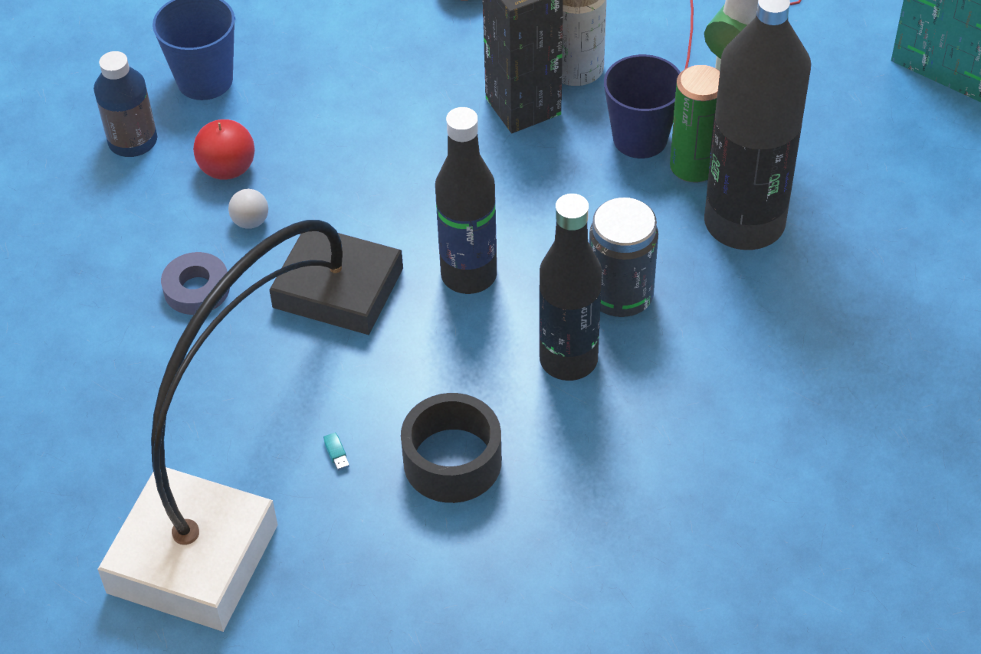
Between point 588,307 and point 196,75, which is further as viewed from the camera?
point 196,75

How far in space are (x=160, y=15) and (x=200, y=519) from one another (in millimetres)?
653

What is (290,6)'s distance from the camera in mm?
2224

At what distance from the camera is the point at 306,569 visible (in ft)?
5.718

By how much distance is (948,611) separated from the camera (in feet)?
5.584

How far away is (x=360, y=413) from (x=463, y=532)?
17.4cm

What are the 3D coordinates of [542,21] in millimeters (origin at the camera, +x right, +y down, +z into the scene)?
(55, -326, 1976)

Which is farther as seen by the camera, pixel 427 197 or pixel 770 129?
pixel 427 197

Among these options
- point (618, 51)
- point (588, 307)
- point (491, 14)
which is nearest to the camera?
point (588, 307)

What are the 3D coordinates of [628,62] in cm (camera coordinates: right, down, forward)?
(15.2, -29.1, 203.6)

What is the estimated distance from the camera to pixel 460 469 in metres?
1.752

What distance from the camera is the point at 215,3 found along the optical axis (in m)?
2.104

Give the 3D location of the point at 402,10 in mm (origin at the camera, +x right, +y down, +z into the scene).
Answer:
(-105, -379, 2216)

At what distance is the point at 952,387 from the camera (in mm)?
1858

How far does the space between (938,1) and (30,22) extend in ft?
3.469

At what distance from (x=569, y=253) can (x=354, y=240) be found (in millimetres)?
303

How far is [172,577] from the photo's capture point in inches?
66.35

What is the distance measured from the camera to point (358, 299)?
6.230ft

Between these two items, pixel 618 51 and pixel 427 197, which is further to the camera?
pixel 618 51

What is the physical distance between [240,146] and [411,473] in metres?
0.455

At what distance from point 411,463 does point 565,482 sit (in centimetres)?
15.2

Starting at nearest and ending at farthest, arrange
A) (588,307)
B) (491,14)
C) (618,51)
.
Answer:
(588,307), (491,14), (618,51)

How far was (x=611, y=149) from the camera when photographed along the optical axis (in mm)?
2069
